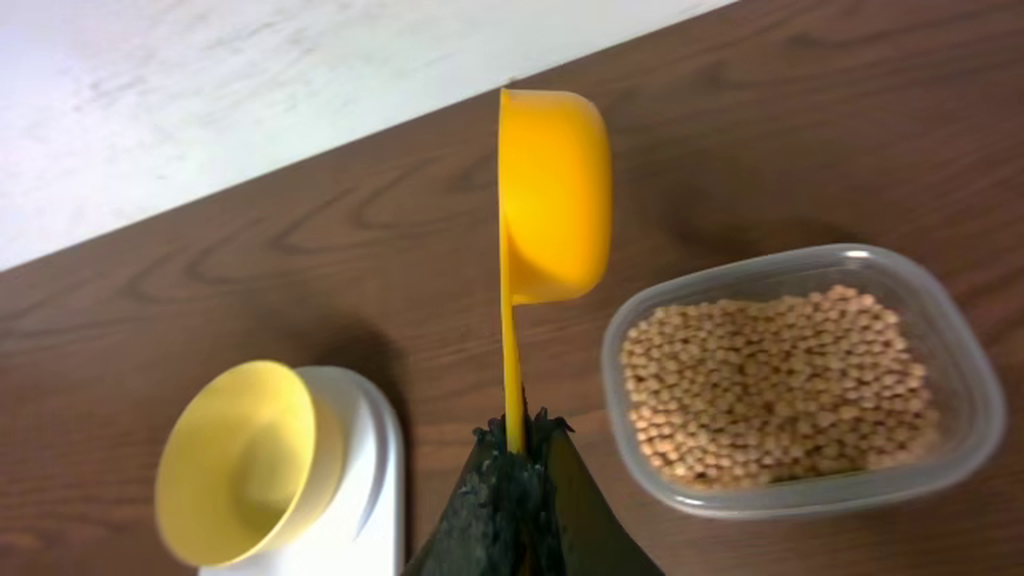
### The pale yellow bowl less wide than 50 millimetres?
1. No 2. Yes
1

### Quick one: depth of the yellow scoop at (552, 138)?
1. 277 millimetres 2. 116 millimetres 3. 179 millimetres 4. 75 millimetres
2

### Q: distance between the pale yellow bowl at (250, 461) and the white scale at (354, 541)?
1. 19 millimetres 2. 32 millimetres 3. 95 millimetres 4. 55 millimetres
3

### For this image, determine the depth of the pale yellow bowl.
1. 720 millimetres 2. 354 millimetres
2

